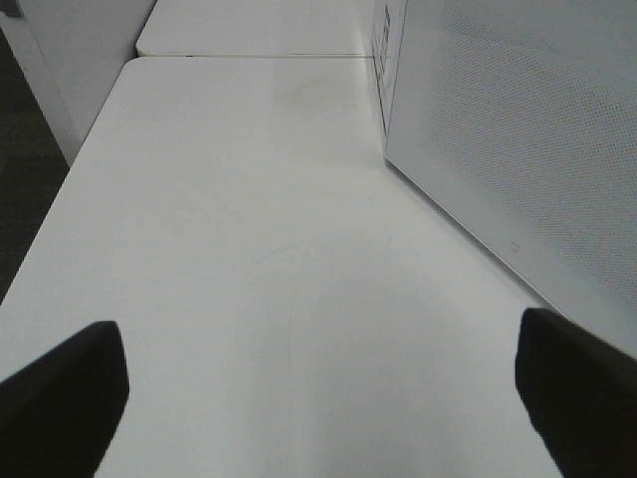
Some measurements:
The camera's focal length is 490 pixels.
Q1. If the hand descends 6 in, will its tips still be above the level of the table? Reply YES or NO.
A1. YES.

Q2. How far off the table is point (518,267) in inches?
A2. 0.6 in.

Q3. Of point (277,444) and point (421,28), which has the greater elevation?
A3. Point (421,28).

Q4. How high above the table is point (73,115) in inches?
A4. 1.1 in.

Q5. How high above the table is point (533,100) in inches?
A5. 6.5 in.

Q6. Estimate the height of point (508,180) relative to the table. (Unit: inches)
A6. 3.7 in.

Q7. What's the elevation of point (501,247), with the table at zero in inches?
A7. 0.8 in.

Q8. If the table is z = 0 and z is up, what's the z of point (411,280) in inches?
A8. 0.0 in.

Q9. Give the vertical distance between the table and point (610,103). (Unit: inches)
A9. 7.6 in.

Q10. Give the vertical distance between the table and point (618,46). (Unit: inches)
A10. 8.8 in.

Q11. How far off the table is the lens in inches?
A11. 14.4 in.

